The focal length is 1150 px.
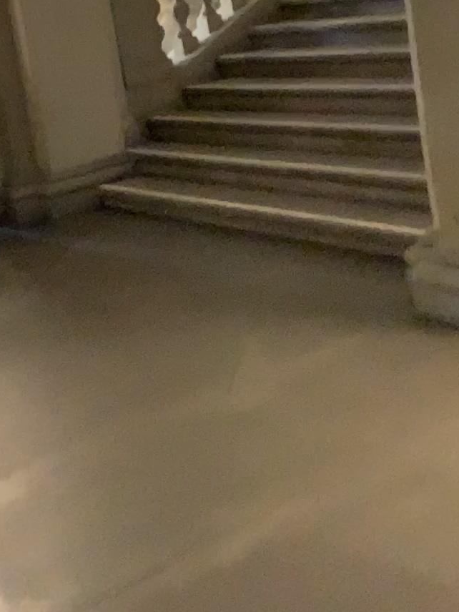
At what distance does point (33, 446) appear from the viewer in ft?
11.9

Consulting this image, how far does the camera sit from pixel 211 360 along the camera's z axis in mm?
4104

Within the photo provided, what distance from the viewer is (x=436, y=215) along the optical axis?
4141 mm

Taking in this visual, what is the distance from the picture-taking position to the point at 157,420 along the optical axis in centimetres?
367

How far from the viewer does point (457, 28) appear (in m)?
3.77

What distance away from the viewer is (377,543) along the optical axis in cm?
278

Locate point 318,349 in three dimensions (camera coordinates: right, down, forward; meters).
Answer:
(0.31, 0.15, 4.06)

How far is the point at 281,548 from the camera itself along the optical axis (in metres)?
2.82

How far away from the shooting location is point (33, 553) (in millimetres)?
2982

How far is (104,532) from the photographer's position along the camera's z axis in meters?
3.03
